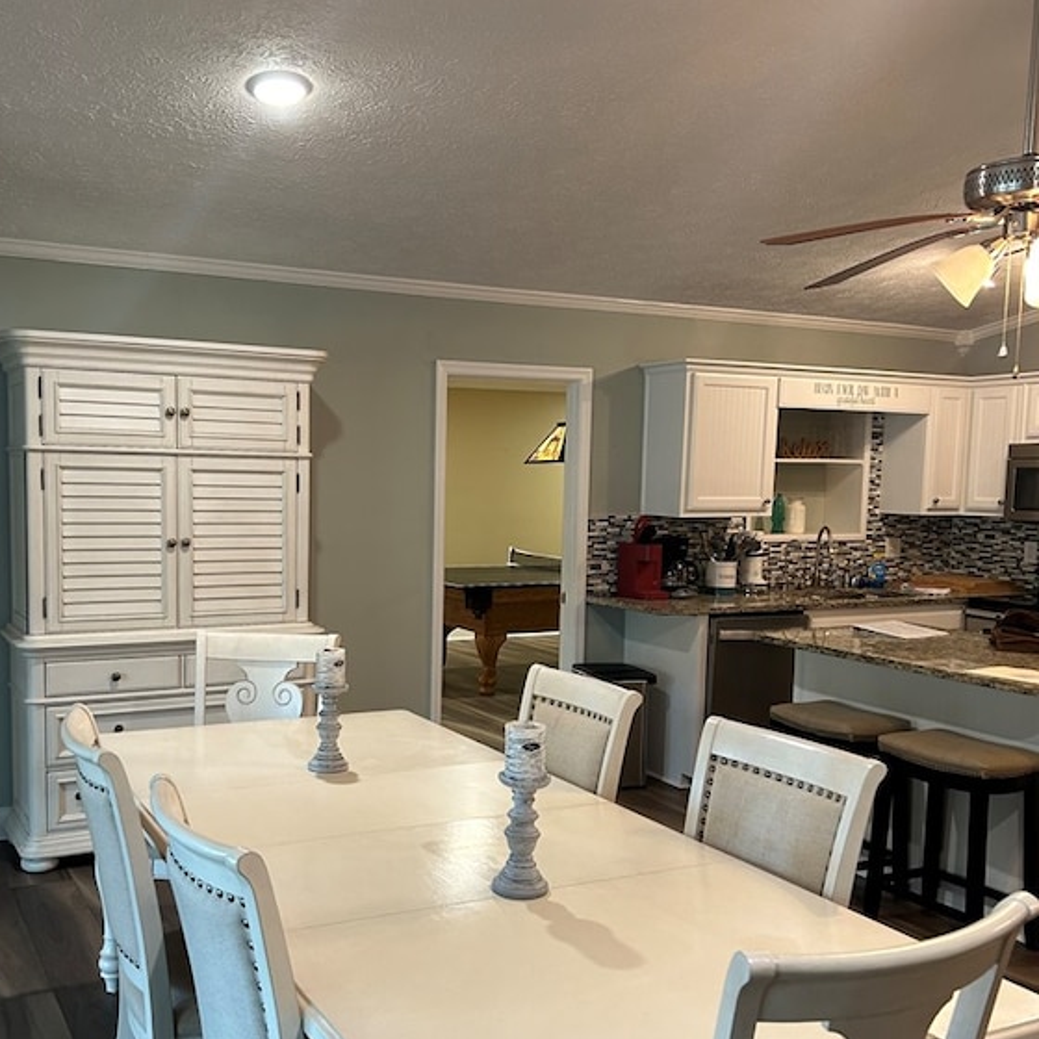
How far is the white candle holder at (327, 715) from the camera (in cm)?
280.7
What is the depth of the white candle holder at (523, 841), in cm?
198.1
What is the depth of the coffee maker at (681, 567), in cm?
594.9
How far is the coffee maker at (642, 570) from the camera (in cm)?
572.3
